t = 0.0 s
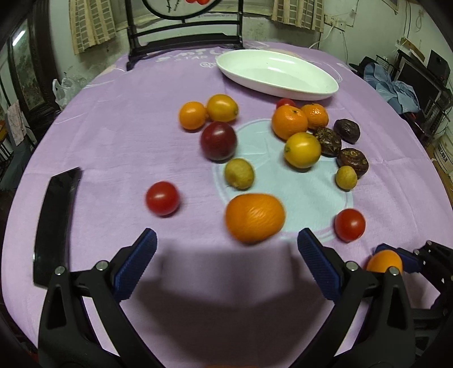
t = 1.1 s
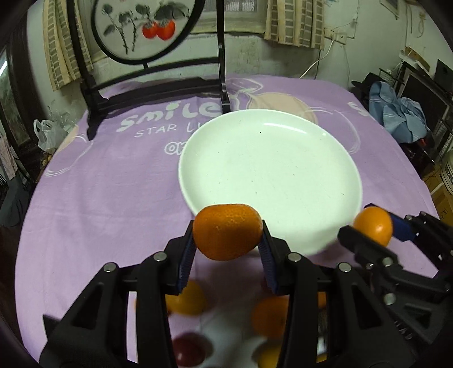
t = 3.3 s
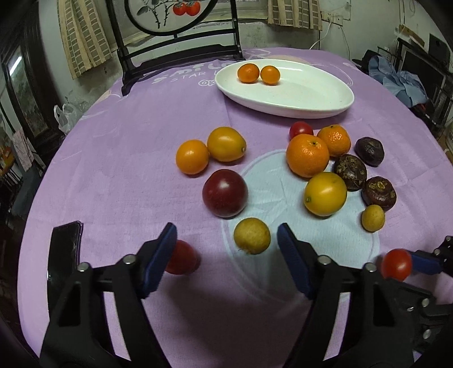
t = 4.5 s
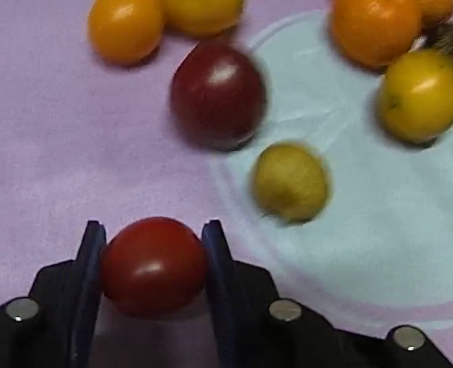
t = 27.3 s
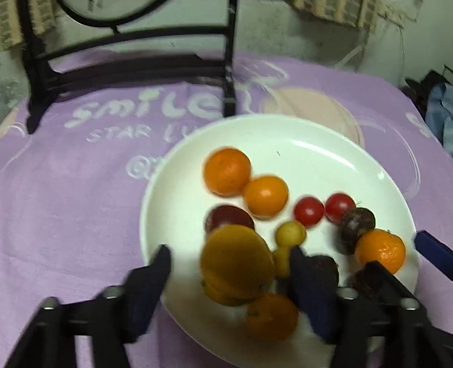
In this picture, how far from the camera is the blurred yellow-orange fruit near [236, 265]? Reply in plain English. It's 11.4 centimetres away.
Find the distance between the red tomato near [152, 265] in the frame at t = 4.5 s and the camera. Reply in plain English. Estimated at 10.5 centimetres.
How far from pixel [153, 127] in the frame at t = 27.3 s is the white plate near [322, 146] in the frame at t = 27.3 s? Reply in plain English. 20.3 centimetres or so.
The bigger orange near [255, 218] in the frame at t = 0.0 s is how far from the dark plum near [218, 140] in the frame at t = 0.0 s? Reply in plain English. Straight line: 8.4 centimetres.
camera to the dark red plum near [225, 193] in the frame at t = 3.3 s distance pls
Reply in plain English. 13.2 centimetres.
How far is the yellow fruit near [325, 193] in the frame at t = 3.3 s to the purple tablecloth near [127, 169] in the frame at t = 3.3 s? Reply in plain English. 21.8 centimetres
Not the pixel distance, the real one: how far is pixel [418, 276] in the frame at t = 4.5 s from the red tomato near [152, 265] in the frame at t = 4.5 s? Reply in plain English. They're about 10.0 centimetres apart.
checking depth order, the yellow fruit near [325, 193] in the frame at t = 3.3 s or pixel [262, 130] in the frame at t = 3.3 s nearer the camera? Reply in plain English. The yellow fruit near [325, 193] in the frame at t = 3.3 s is in front.
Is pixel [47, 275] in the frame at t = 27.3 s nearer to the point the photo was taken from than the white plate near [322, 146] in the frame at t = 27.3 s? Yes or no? Yes
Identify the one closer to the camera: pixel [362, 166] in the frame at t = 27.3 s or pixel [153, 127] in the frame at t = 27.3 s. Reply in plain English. Looks like pixel [362, 166] in the frame at t = 27.3 s.
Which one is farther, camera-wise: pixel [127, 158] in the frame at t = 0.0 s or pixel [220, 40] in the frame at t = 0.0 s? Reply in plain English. Pixel [220, 40] in the frame at t = 0.0 s is the farther one.
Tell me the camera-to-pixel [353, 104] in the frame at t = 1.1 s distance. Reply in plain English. I'd estimate 36.7 centimetres.
